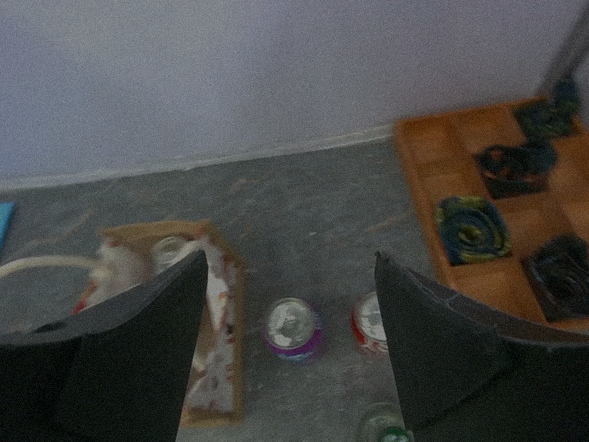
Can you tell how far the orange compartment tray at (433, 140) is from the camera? 59.8cm.
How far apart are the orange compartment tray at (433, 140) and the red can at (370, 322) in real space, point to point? 36.6cm.
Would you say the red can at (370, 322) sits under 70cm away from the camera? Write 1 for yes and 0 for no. 1
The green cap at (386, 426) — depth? 42.0cm.
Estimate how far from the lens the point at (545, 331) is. 7.2cm.
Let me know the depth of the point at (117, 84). 50.5cm.
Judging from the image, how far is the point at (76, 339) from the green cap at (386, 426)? 44.6cm.
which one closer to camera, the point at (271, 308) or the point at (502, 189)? The point at (271, 308).
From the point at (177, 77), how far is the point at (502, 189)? 47.4cm.
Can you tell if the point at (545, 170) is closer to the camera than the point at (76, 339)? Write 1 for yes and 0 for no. 0
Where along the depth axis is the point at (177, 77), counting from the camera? 50.2cm.
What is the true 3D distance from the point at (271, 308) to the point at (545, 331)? 33.6cm.
